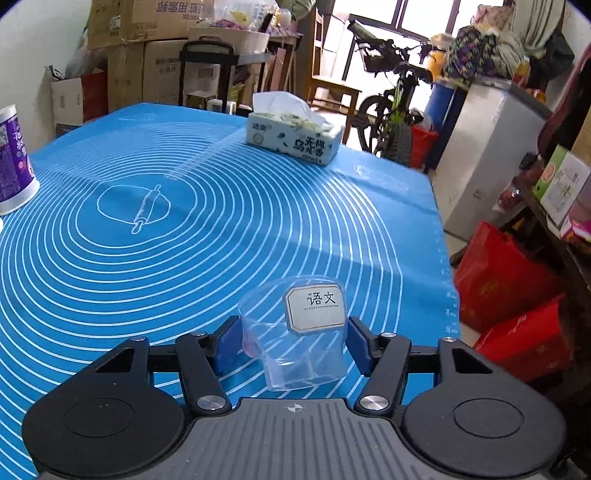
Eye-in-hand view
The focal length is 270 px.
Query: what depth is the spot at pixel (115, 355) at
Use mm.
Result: 73 millimetres.
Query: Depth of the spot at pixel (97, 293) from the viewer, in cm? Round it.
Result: 17 centimetres.
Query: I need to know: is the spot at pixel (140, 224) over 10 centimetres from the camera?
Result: Yes.
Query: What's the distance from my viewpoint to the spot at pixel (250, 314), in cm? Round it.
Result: 13 centimetres.
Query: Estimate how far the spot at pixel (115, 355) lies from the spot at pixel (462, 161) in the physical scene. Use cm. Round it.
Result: 152 centimetres.
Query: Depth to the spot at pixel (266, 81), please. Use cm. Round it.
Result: 132 centimetres.
